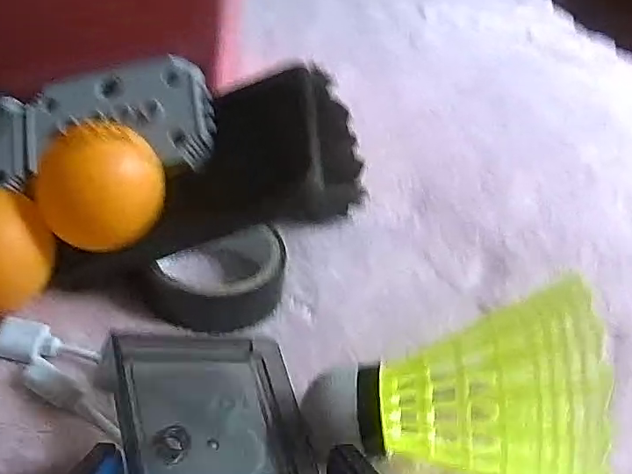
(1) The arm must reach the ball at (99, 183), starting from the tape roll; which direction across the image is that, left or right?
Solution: left
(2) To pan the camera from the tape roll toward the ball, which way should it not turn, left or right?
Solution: right
